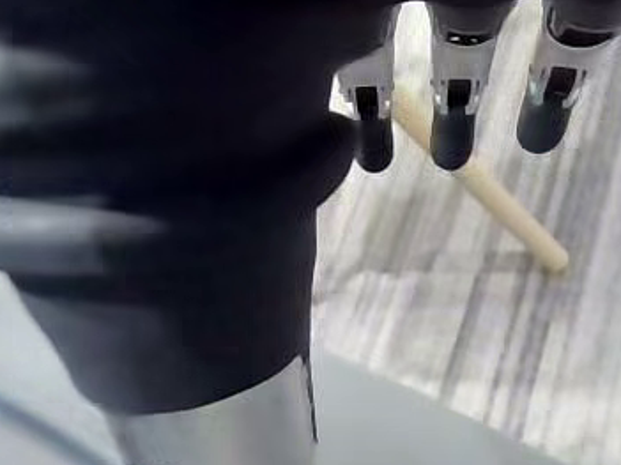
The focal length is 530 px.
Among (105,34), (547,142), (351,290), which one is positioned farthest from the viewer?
(351,290)

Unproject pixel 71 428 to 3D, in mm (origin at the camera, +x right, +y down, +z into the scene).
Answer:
(-81, 68, 193)

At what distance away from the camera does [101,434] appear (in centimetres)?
19.8

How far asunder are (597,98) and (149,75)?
64.2 centimetres

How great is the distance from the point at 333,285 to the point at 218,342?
2.346 ft

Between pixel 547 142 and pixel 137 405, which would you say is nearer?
pixel 137 405

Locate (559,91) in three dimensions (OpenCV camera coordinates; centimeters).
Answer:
(6.6, -3.8, 13.7)

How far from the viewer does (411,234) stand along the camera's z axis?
2.261 feet

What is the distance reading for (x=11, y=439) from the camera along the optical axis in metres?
0.184

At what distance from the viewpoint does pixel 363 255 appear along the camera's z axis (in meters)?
0.747

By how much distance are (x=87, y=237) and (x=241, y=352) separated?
1.9cm

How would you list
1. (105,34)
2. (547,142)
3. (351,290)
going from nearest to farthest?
(105,34)
(547,142)
(351,290)

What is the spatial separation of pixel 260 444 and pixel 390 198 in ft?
2.349

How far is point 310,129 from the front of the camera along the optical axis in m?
0.054

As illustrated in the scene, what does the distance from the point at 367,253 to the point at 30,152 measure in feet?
2.300

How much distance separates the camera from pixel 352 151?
6.2 cm

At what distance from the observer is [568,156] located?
561mm

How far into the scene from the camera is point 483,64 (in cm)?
13.7

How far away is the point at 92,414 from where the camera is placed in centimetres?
19.7

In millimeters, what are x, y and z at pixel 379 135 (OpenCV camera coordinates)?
(20, -27, 151)

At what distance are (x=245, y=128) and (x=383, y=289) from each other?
0.641 m

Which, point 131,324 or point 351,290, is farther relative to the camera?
point 351,290

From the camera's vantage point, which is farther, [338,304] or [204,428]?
[338,304]
